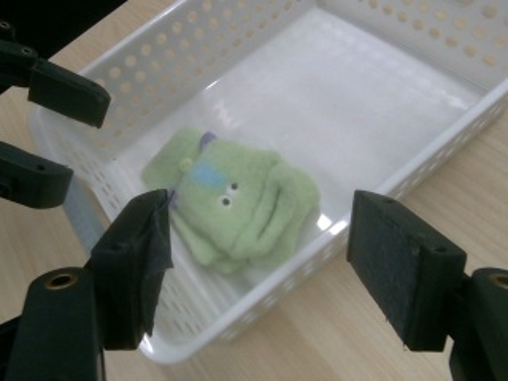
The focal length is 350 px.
<question>Tell me how long the green fuzzy cloth is, end to end. (in centimetres)</question>
<answer>11.9 cm.</answer>
<question>need width of the green fuzzy cloth
(in centimetres)</question>
<answer>7.9 cm.</answer>
<question>Distance of the green fuzzy cloth from the lens (centimetres)?</question>
<answer>21.4 cm.</answer>
